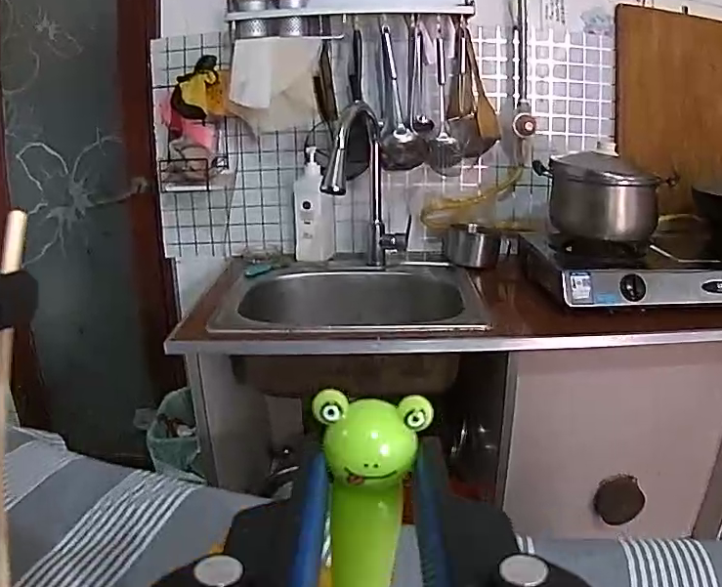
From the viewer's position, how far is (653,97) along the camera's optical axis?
1.421 meters

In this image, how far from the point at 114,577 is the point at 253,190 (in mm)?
1185

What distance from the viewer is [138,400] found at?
1.738 metres

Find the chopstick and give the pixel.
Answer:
(0,474)

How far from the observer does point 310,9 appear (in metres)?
1.303

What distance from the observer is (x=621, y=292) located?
1070 millimetres

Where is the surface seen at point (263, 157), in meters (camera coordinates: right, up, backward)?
(-0.251, 0.349, -1.508)

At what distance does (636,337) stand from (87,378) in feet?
5.068

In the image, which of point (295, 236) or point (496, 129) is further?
point (295, 236)

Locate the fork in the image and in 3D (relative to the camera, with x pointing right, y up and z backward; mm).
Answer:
[365,539], at (1, -52, -120)

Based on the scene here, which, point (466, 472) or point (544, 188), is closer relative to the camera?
point (466, 472)

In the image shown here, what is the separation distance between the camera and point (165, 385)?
67.38 inches

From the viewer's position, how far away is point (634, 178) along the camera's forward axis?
1.106 m

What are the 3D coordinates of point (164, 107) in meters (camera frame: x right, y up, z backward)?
(-0.515, 0.488, -1.471)

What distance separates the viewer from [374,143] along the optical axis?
1.355 metres

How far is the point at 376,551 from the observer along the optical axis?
0.121 meters

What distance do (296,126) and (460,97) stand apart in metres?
0.407

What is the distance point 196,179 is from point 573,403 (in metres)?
0.955

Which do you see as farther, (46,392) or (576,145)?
(46,392)
